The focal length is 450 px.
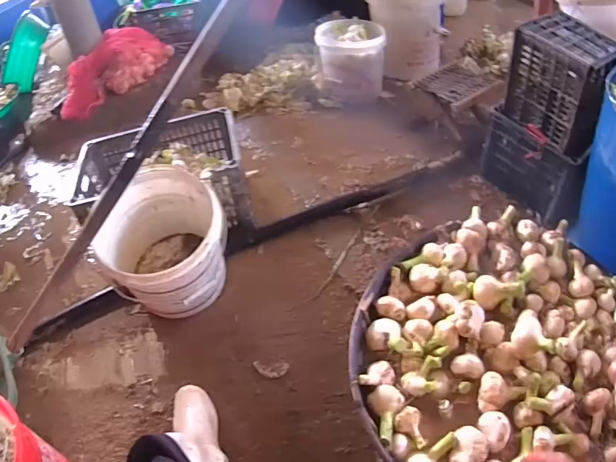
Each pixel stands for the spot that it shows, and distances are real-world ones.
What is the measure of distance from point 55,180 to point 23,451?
1.256 m

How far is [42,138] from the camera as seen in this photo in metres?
1.653

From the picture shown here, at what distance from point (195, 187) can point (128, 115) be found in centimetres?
94.0

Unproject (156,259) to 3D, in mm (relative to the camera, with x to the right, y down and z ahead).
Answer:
(-382, 74, 1090)

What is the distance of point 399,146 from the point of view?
4.886ft

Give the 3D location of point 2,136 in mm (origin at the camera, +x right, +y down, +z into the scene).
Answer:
(-1361, -440, 1654)

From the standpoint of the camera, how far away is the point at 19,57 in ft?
6.443

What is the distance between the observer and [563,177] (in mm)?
1071

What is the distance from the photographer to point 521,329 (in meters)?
0.670

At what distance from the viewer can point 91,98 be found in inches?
62.32

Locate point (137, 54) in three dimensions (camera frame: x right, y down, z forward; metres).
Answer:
(-0.699, -0.762, 1.703)

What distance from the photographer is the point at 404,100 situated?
1688mm

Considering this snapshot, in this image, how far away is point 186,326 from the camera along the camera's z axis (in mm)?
1013

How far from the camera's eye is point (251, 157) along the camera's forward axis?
4.799 feet
